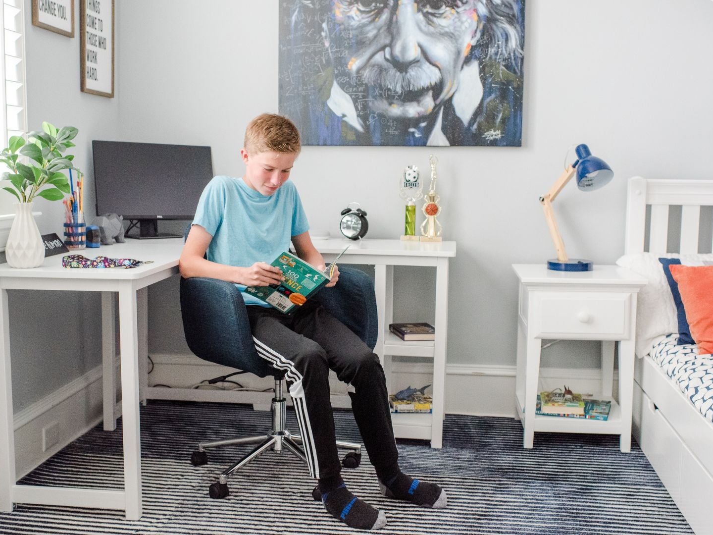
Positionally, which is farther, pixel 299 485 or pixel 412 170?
pixel 412 170

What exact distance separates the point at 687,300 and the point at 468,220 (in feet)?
2.86

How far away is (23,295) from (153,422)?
0.77m

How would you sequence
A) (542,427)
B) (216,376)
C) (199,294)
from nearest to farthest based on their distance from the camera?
(199,294)
(542,427)
(216,376)

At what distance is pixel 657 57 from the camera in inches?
112

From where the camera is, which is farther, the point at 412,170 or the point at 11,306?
the point at 412,170

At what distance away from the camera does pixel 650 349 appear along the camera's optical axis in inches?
102

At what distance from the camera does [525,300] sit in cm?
277

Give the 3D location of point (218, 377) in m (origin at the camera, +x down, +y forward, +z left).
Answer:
(0.47, 3.13, 0.59)

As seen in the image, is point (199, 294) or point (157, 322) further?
point (157, 322)

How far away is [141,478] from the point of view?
217cm

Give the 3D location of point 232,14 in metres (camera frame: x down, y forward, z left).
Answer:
(-1.03, 2.98, 0.50)

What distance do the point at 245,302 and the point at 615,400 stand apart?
1543mm

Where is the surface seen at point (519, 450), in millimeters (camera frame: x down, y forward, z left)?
(636, 2593, -566)

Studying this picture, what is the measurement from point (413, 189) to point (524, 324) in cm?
67

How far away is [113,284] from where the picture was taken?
192 cm

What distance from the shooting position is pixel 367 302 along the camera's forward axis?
7.59 ft

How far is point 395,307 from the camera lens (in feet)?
9.92

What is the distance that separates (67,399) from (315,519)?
1.06 m

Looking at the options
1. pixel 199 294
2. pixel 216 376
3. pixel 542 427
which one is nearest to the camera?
pixel 199 294

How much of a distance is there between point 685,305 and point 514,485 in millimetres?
804

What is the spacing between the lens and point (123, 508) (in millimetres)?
2020

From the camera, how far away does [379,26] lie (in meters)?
2.86
